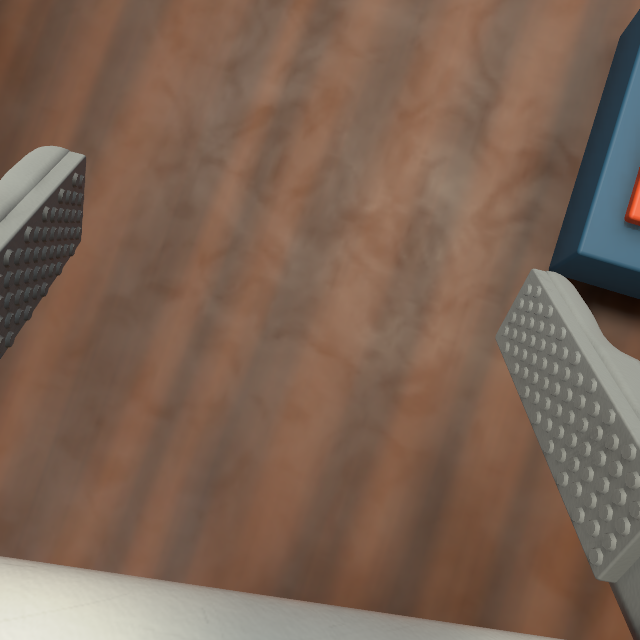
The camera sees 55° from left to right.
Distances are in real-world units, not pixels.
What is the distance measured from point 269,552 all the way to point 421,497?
0.087 metres

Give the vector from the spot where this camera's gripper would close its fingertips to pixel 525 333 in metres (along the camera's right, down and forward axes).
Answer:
(0.051, 0.019, -0.001)

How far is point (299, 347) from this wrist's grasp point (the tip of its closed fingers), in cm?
19.6

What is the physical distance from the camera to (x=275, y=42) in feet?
1.174

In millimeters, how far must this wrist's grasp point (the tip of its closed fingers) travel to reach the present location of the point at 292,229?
204

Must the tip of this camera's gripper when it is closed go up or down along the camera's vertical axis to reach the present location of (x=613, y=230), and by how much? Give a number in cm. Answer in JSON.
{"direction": "up", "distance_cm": 2.6}

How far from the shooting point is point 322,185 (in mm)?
347

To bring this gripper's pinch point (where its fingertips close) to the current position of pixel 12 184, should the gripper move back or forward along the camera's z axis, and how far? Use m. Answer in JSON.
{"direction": "back", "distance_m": 0.034}

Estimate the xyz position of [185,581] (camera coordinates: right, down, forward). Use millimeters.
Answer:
(-73, 142, 332)

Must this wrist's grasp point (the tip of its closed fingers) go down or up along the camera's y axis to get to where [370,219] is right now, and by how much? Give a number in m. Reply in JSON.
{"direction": "up", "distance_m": 0.041}

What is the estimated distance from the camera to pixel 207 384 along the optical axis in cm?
34.2

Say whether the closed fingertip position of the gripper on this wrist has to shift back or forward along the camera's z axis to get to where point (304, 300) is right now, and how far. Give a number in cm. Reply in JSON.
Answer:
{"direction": "forward", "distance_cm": 19.6}

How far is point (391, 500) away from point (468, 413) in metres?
0.062

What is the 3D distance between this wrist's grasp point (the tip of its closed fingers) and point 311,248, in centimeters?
20.0

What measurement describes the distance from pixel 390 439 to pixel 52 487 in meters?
0.192

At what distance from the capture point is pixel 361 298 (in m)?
0.339

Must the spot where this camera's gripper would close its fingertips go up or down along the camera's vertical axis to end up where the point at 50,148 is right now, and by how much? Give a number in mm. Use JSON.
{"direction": "up", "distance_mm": 20}

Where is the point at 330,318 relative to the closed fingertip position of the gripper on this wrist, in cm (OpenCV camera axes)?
(0.8, 1.5, 19.4)

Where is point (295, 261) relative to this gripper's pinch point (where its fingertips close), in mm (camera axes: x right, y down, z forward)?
(-12, -18, 199)

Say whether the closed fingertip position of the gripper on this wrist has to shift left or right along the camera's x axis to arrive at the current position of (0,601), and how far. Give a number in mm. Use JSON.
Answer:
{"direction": "left", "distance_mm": 19}
